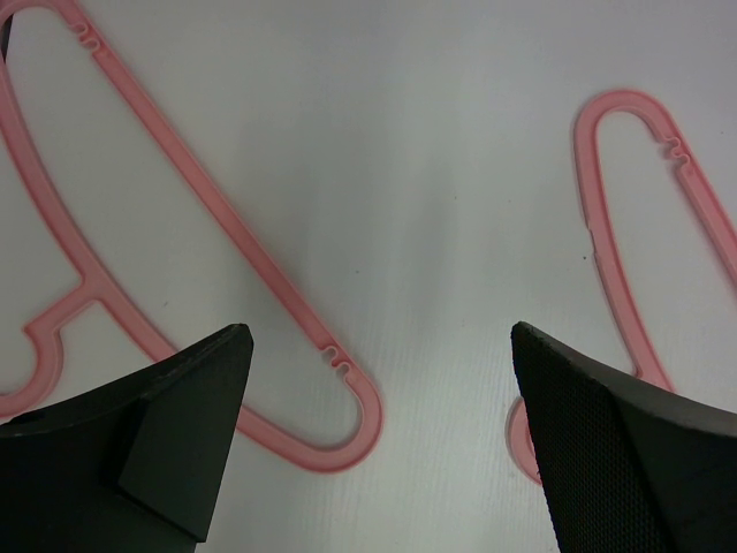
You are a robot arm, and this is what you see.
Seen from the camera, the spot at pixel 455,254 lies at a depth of 33.1 centimetres.
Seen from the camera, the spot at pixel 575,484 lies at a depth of 10.0 centimetres.
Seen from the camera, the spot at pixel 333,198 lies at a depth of 32.8 centimetres.
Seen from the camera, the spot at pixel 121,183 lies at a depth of 31.9 centimetres.
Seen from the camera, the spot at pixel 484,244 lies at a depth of 33.3 centimetres.
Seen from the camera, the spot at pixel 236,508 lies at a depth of 31.1 centimetres.
